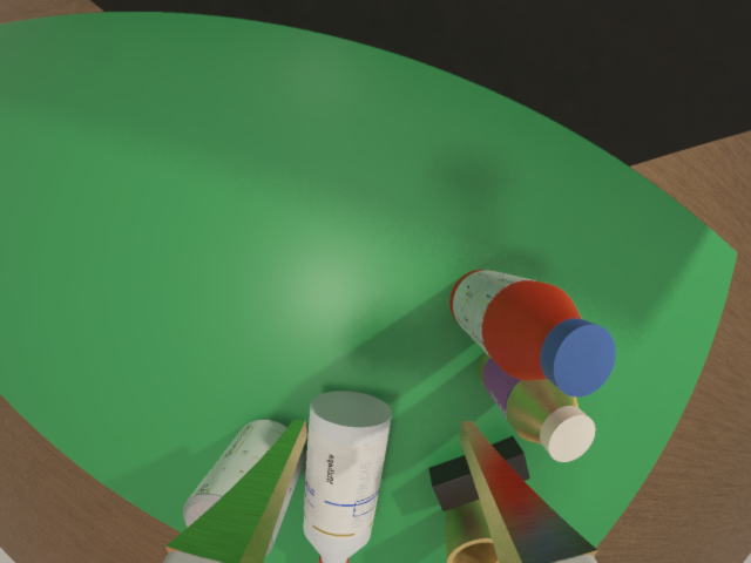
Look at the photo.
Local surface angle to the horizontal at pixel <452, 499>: 0 degrees
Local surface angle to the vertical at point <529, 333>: 22 degrees
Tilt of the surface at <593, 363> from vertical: 90 degrees
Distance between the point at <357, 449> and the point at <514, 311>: 15 cm
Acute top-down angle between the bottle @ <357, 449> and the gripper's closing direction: 83 degrees
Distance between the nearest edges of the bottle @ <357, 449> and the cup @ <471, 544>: 7 cm
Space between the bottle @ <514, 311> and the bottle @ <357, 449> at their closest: 8 cm
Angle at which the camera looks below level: 85 degrees
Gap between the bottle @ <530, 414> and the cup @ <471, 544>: 11 cm
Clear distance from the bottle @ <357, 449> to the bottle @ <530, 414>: 8 cm
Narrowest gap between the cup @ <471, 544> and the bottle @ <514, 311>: 16 cm
